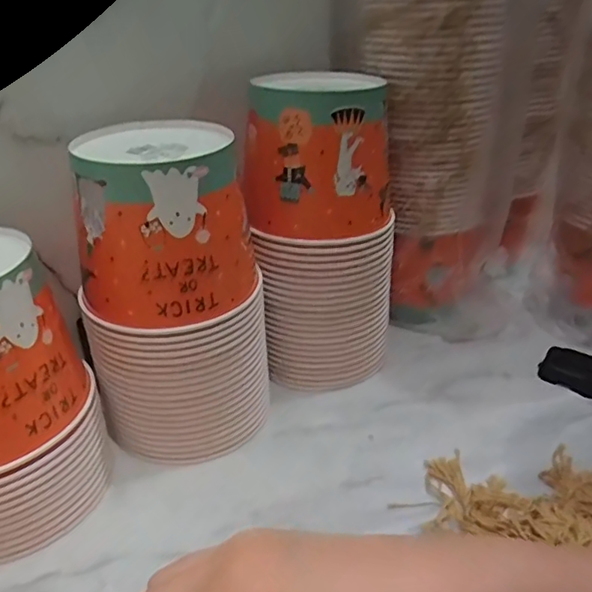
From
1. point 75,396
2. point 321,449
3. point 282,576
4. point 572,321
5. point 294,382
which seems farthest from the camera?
point 572,321

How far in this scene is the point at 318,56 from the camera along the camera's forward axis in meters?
0.67

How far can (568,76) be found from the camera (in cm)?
66.2

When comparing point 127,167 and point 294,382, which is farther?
point 294,382

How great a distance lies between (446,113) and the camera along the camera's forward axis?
0.59 metres

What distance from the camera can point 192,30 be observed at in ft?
1.81

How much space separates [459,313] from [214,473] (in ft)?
1.13

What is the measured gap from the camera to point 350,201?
52.0cm

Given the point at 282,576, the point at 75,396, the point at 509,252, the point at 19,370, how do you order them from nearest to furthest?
the point at 282,576 → the point at 19,370 → the point at 75,396 → the point at 509,252

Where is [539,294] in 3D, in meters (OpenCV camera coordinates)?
(0.303, -0.002, 0.698)

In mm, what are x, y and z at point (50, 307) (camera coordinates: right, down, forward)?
(-186, 9, 425)

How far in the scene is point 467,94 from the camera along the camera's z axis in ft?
1.88

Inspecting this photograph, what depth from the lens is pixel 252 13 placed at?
22.68 inches

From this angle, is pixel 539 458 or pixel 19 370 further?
pixel 539 458

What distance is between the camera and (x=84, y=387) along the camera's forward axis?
0.46 m

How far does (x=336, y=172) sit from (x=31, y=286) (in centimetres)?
27.2

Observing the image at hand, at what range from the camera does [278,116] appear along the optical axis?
49.8 cm

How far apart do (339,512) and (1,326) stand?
0.30m

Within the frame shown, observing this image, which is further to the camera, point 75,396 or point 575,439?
point 575,439

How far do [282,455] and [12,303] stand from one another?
27.3 cm

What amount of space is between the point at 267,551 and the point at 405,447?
1.138 ft

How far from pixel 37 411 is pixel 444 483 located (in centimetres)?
33.9

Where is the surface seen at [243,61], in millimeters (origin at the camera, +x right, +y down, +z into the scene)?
(-54, -243, 578)
